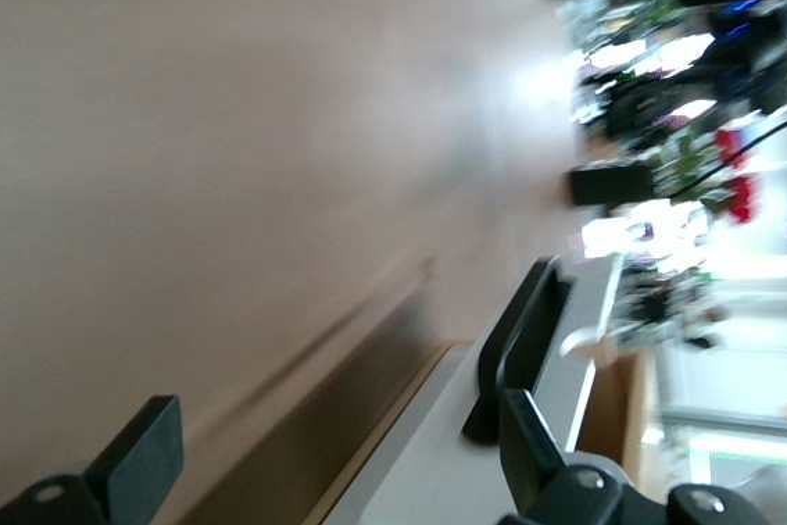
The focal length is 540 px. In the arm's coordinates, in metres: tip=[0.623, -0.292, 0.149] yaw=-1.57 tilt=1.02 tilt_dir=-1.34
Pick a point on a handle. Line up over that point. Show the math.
Handle: pixel (519, 339)
Spot straight below the gripper: (79, 359)
Offset right in the picture ≈ 0.260 m
Offset up in the picture ≈ -0.018 m (as if seen from straight overhead; perspective puts the point's pixel above the landing spot)
Picture right, in the arm's axes = (cos(yaw), sin(yaw)) = (cos(-1.57), sin(-1.57)) = (0.001, -1.000)
Picture up, in the arm's axes = (-sin(yaw), cos(yaw)) = (1.000, 0.001)
Move = offset right · picture right + offset up · picture up = 0.260 · (0.001, -1.000) + (-0.018) · (1.000, 0.001) = (-0.018, -0.260) m
Goal = tip + move = (0.623, -0.292) + (-0.018, -0.260) = (0.605, -0.552) m
Distance to move = √((-0.018)² + (-0.260)²) = 0.261 m
Lined up before moving (within 0.02 m)? 0.261 ≥ 0.02, so no
